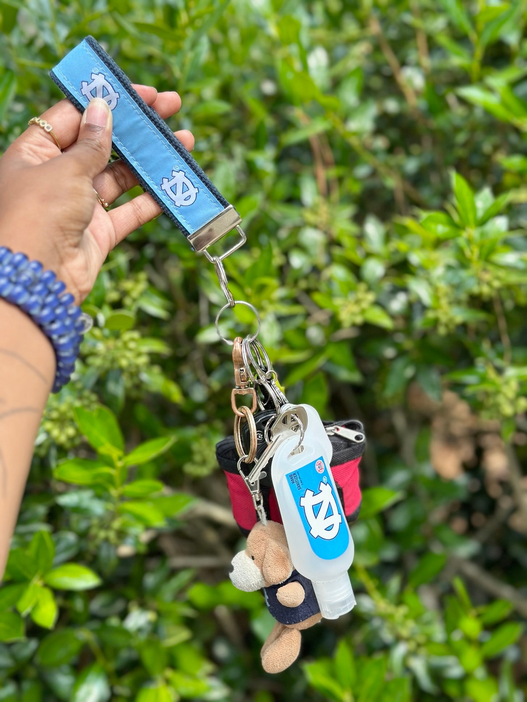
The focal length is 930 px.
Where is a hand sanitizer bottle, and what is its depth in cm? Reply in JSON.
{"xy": [316, 516], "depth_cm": 45.3}
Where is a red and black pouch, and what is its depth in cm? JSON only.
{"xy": [270, 505], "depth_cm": 48.5}
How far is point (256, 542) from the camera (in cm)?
47.0
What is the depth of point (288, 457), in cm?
46.0
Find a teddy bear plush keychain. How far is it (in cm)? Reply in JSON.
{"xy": [289, 503], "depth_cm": 45.4}
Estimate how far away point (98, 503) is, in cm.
61.0
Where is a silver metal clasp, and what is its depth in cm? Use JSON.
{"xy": [220, 265], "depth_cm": 50.3}
